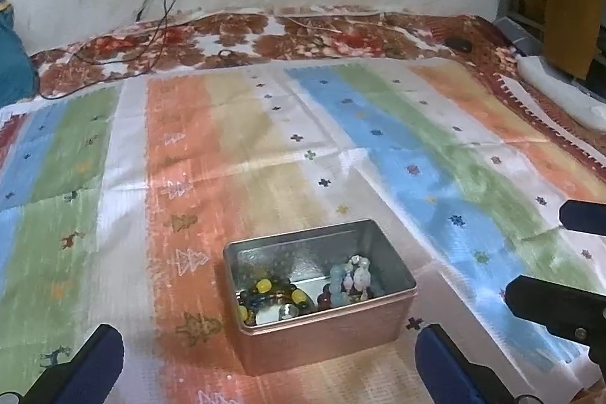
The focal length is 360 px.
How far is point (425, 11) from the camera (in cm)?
106.2
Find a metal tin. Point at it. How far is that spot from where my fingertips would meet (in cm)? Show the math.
Where the fingertips would meet: pixel (267, 322), depth: about 13.1 cm
Metal tin: pixel (303, 258), depth: about 33.8 cm
Ahead = object depth - fingertip depth = 33.8 - 13.1 = 20.7 cm
Right of the fingertips: about 3.3 cm
Down from the fingertips: about -0.7 cm
Total distance = sqrt(ahead^2 + right^2 + down^2) = sqrt(20.7^2 + 3.3^2 + (-0.7)^2) = 21.0 cm
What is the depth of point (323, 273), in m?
0.36
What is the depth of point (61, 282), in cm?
34.0
